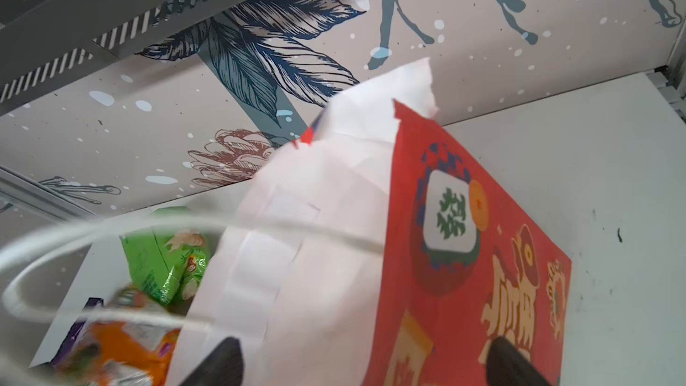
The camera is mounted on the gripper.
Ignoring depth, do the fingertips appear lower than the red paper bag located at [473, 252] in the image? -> yes
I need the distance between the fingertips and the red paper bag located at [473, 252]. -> ~75 millimeters
